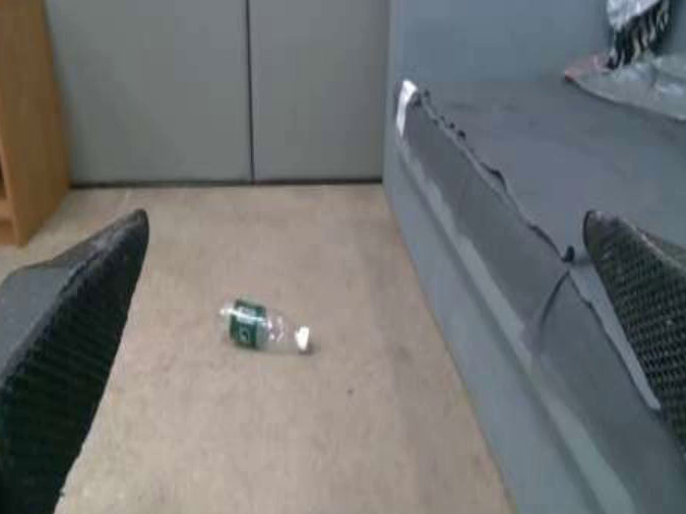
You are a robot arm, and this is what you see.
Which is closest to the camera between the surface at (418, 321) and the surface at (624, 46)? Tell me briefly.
Should be the surface at (418, 321).

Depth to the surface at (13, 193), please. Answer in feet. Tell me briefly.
Maybe 4.0 feet.

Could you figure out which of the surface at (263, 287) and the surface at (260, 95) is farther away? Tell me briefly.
The surface at (260, 95) is the farther one.

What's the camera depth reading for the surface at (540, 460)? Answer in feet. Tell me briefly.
About 2.1 feet from the camera.

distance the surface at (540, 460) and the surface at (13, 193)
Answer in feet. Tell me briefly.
4.2 feet or so.

